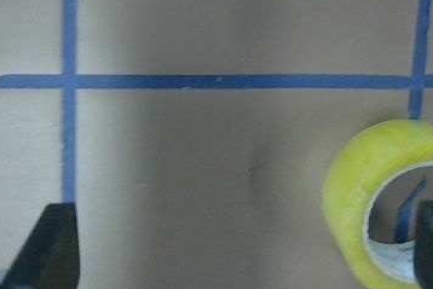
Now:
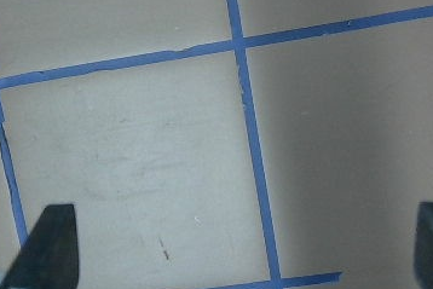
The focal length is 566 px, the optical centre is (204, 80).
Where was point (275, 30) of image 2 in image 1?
[120, 72]
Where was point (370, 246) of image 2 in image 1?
out of view
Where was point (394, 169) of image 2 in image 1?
[247, 271]
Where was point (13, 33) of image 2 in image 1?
out of view
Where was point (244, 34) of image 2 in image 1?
[79, 70]
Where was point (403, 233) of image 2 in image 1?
out of view
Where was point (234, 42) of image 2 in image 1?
[62, 79]
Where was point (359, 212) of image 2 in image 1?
out of view
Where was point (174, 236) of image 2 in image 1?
out of view
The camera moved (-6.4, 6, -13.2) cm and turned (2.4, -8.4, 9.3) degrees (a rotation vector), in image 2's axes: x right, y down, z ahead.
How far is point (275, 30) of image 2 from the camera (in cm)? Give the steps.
Match in image 1: (120, 72)
Lens distortion: small
Corrected for the turn = (120, 72) rotated by (-2.4, 8.4, -9.3) degrees = (205, 102)
Disparity in y = 102 - 30 = 72 px
Pixels from centre = 102 - 80 = 22 px
Depth = (focal length * move down - pixels from centre * move ahead) / disparity = (566 * 6 - 22 * (-13.2)) / 72 = (3396 - (-290.4)) / 72 = 3686.4 / 72 = 51.2 cm
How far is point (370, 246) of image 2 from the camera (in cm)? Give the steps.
Match in image 1: out of view, so can't triangulate
Depth ≈ 53.6 cm
